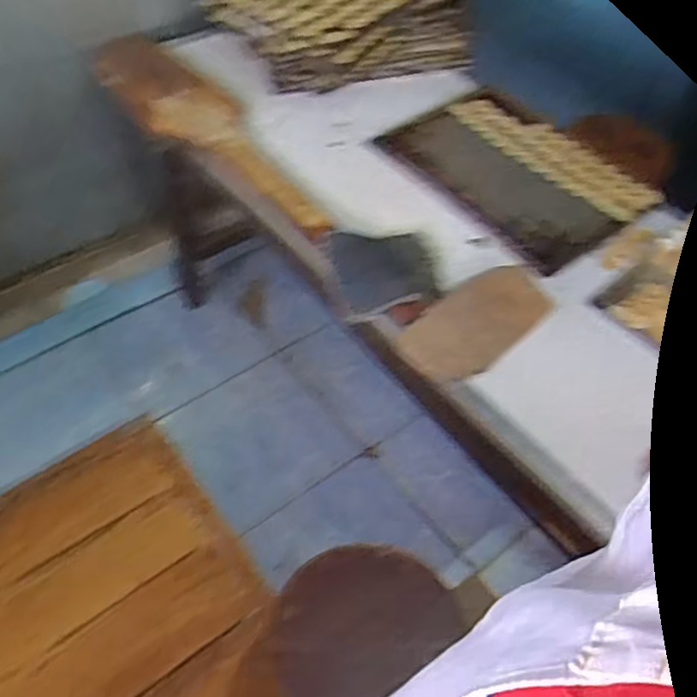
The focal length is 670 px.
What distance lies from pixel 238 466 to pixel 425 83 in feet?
3.324

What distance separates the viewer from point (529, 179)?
127.0cm

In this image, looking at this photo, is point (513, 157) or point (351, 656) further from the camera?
point (513, 157)

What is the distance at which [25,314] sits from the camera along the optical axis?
5.891 ft

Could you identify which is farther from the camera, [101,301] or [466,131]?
[101,301]

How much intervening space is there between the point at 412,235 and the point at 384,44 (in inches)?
18.75

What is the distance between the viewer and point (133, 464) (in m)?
1.567

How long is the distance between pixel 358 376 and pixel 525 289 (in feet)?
2.934

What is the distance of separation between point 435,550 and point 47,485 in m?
0.905

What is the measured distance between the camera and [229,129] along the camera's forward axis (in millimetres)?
1307

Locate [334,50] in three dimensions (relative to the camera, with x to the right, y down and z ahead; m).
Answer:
(-0.027, -0.560, 1.266)

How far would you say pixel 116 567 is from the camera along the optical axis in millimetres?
1466

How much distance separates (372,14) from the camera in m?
1.336

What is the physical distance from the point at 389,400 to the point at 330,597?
0.920 metres

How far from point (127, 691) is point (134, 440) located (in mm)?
561

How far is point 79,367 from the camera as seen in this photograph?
192.2 centimetres

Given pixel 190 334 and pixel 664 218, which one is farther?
pixel 190 334

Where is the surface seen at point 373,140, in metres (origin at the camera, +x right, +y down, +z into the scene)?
(0.050, -0.412, 1.336)

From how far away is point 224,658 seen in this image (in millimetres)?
1283

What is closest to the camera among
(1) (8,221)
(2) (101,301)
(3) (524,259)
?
(3) (524,259)

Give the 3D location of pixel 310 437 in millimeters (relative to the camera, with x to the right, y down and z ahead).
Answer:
(-101, 237, 1780)

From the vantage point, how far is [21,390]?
1.859 metres

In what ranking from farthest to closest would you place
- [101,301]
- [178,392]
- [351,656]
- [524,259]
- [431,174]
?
[178,392]
[101,301]
[431,174]
[524,259]
[351,656]
